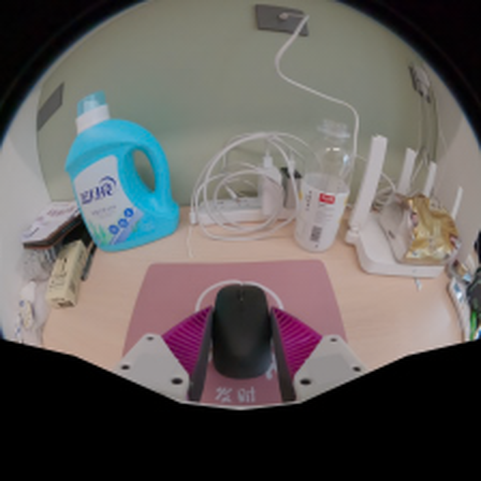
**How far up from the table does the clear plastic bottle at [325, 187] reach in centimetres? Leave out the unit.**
17.9

